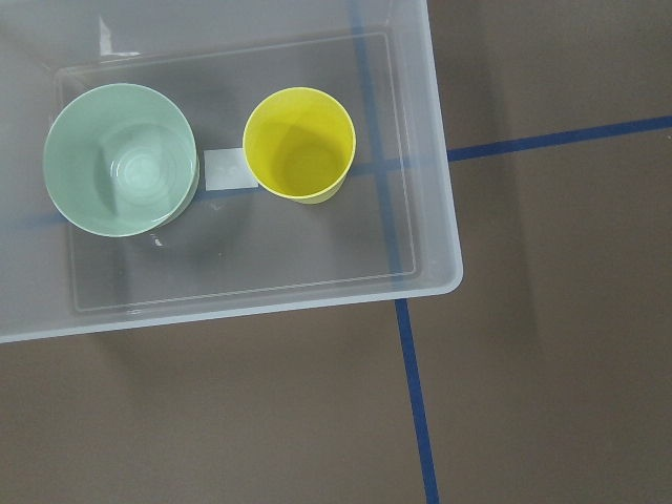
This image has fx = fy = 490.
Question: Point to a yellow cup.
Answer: (299, 143)

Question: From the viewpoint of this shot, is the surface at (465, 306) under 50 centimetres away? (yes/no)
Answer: Yes

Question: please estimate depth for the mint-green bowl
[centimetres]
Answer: ~42.2 centimetres

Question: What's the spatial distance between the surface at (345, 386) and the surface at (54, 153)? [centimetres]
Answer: ~29.7 centimetres

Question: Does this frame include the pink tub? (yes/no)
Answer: No

